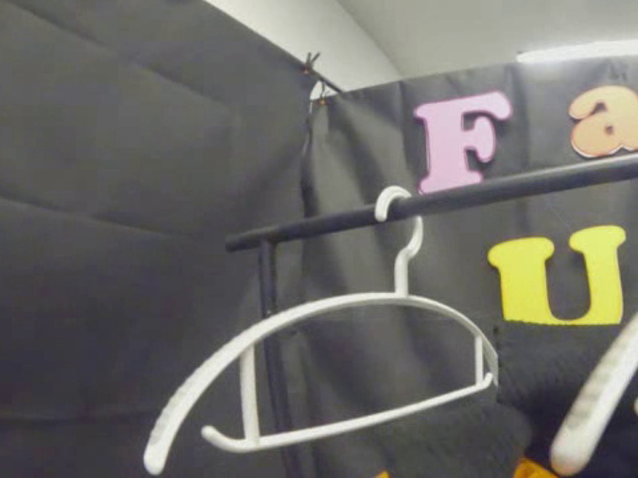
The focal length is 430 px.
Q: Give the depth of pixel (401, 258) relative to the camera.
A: The depth is 0.329 m.
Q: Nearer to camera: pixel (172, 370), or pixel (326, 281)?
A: It looks like pixel (172, 370) is nearer.
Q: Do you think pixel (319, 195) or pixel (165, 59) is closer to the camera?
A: That would be pixel (165, 59).
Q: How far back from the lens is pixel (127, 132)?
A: Looks like 0.822 m.
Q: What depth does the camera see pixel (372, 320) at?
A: The depth is 1.059 m.
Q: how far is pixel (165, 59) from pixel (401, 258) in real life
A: About 0.904 m apart.
